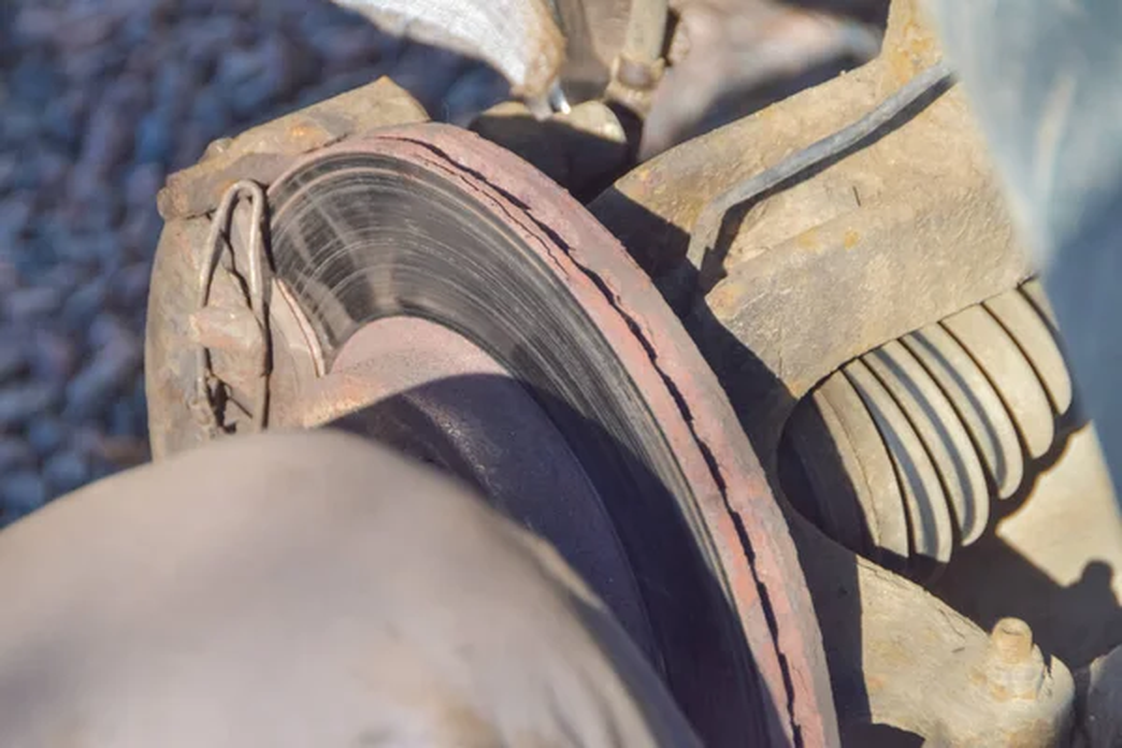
Query: Width of the nut seen at x=1014, y=662 greater than 0.8cm?
Result: yes
Query: Let me know the depth of the nut seen at x=1014, y=662. Give it in cm. Number only.
Result: 66.9
Query: how long the metal clip is, in cm? Number only.
Result: 9.8
Query: How far away does the metal clip sit from the point where this was shot, in cm? Number only.
Result: 77.1
Query: Give your best guess for how wide the metal clip is. Give it in cm. Number only.
Result: 2.5
Query: How much is the distance from the nut seen at x=1014, y=662 to the metal clip seen at x=255, y=302, in cm? Number only.
Result: 30.6
